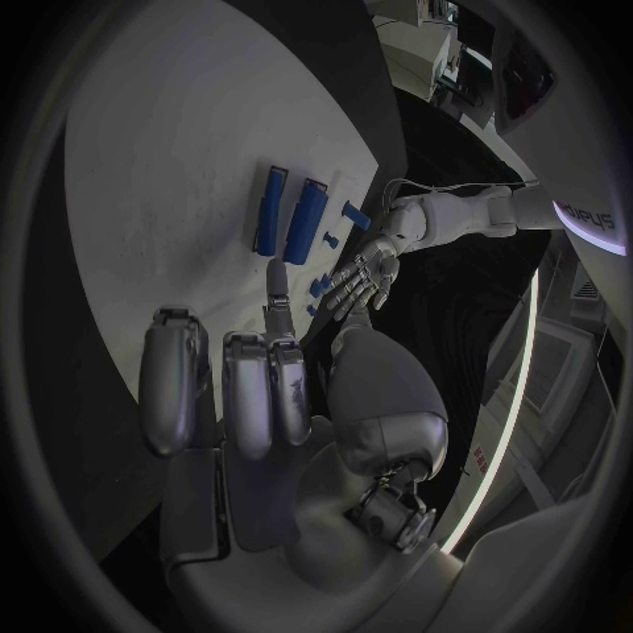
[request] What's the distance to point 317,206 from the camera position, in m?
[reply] 0.147
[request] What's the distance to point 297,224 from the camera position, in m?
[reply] 0.155
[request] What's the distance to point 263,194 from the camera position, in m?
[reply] 0.131
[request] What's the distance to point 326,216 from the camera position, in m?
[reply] 0.238
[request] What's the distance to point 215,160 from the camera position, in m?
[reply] 0.085
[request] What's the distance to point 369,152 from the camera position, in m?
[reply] 0.239
